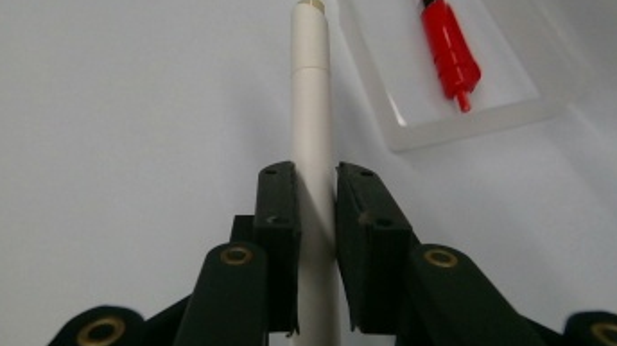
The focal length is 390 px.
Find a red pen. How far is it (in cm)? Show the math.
Location: (456, 67)
Edges: (426, 33), (456, 23)
Size in the image = √((456 - 426)² + (33 - 23)²) = 32 px
Real size ≈ 1.3 cm
Distance from the camera = focal length × real size / size in the image = 390 × 1.3 / 32 = 15.8 cm
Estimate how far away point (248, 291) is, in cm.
6.1
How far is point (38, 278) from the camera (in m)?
0.138
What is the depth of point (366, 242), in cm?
7.2
